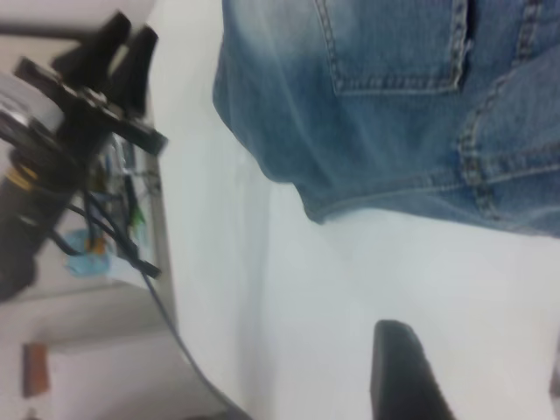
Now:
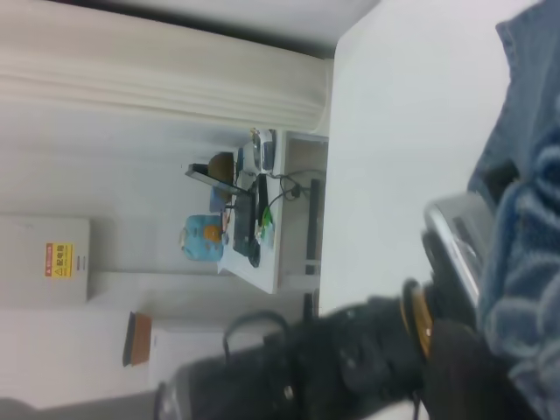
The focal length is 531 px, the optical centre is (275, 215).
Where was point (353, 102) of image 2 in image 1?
[162, 83]
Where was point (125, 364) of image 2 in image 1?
[25, 396]
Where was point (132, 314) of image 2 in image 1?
[24, 346]
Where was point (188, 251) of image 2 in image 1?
[72, 269]
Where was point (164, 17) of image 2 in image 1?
out of view
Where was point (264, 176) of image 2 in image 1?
[129, 177]
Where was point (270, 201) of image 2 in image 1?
[139, 200]
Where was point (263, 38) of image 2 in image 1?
[75, 32]
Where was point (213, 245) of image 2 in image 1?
[97, 258]
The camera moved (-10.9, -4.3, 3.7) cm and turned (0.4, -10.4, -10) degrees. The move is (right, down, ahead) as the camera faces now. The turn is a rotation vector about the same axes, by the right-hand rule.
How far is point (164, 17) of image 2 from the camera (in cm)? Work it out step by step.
Same point in image 1: out of view, so can't triangulate
Depth ~ 103.6 cm
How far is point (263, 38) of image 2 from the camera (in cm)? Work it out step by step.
Same point in image 1: (75, 32)
Lens distortion: small
Without the rotation = (75, 32) rotated by (-0.4, 10.4, 10) degrees = (211, 22)
Parallax in x = 211 - 263 = -52 px
Pixels from centre = 211 - 275 = -64 px
Depth = (focal length * move right - pixels from centre * move ahead) / parallax = (531 * (-10.9) - (-64) * 3.7) / (-52) = (-5787.9 - (-236.8)) / (-52) = -5551.1 / (-52) = 106.8 cm
